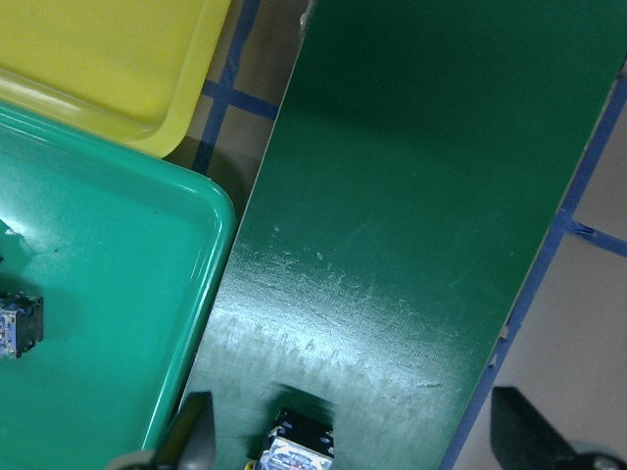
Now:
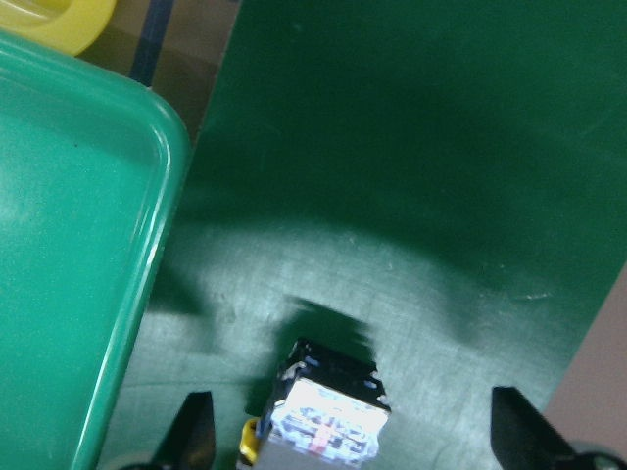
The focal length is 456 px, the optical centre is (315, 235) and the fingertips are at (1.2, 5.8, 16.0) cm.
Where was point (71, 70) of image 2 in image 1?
[158, 167]
